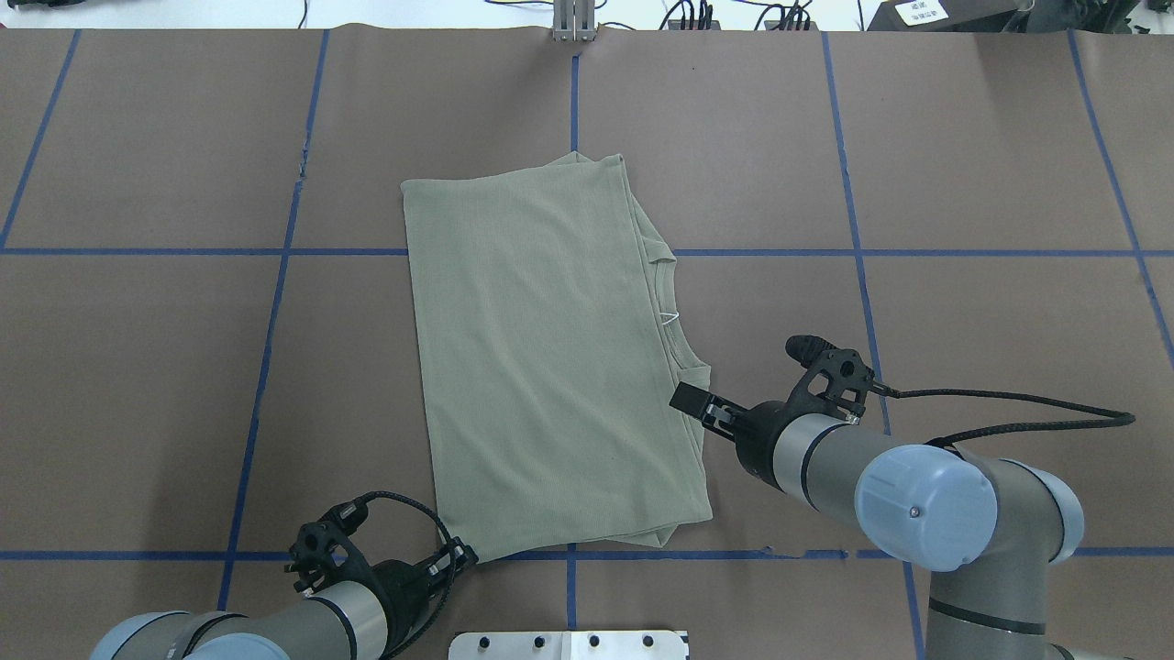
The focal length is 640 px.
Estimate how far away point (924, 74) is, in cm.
102.1
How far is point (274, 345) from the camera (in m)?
0.847
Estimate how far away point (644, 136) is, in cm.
97.3
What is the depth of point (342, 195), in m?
0.931
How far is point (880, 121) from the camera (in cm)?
98.1
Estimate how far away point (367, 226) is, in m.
0.910
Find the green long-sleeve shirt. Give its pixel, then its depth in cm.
(554, 357), 83.2 cm
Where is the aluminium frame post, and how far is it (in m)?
(574, 20), 0.993 m
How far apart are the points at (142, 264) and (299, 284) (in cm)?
22.4
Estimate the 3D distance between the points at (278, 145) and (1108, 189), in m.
1.228
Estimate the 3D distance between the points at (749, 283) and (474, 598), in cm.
53.6
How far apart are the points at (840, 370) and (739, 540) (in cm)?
30.3
